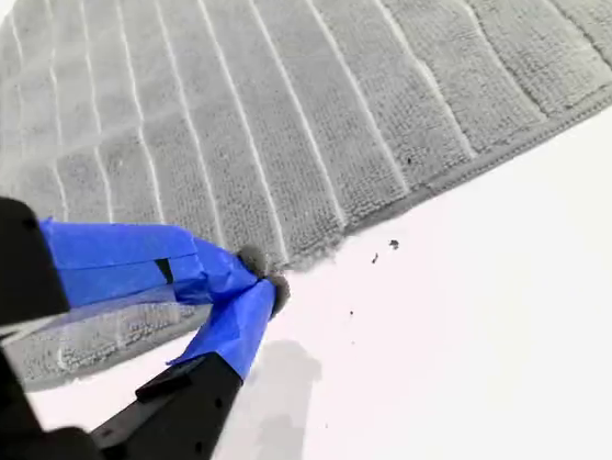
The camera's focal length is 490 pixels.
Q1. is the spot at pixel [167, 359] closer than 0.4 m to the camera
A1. yes

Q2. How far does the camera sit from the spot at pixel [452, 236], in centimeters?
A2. 16.2 cm

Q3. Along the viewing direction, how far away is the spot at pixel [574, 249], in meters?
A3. 0.146 m

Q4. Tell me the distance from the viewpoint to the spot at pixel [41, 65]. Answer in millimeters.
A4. 311 mm

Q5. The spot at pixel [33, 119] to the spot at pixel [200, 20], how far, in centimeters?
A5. 11.5 cm

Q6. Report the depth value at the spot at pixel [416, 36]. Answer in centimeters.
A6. 20.5 cm

